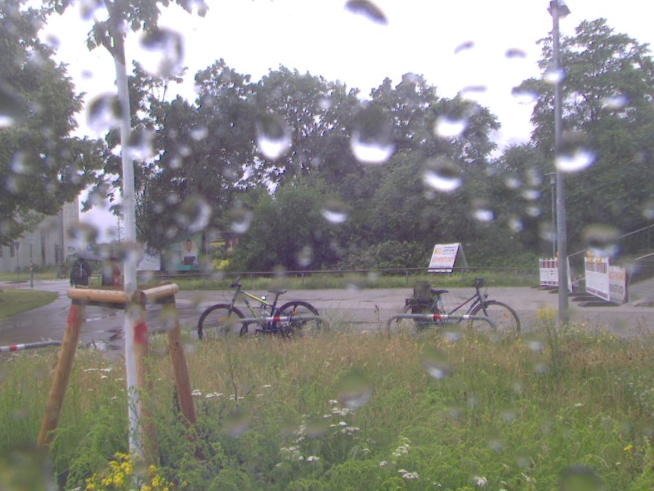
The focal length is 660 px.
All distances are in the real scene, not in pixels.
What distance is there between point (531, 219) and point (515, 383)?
4051 cm

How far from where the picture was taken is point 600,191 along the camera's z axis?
38.6m

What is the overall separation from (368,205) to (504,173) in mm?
9469

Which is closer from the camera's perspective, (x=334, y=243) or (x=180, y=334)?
(x=180, y=334)

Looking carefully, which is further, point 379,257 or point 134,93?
point 379,257

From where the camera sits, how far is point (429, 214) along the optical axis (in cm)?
4091

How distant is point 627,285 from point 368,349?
11098 millimetres

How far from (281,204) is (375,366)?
114ft

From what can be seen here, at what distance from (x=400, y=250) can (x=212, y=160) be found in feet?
56.1

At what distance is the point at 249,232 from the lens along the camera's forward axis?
4289 cm

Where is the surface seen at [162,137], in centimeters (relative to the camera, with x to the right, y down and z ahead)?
(-1278, -798, 5152)

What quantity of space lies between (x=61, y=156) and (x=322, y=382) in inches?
899

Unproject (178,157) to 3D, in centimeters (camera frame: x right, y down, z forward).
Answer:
(-1073, -610, 4809)

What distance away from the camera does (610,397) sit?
5.52 m

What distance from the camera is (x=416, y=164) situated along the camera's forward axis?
45.0 m

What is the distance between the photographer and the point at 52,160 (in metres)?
25.7

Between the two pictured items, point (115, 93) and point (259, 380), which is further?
point (259, 380)

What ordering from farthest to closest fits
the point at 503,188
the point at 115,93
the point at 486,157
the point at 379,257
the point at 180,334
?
the point at 486,157 > the point at 503,188 > the point at 379,257 > the point at 180,334 > the point at 115,93

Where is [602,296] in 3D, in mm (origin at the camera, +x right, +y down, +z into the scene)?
(6891, 1249, 16803)

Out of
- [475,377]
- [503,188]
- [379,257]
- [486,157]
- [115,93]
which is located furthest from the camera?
[486,157]

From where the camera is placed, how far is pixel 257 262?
41293 mm

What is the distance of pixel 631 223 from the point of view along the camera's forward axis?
41.0 meters

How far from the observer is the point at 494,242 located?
40027mm
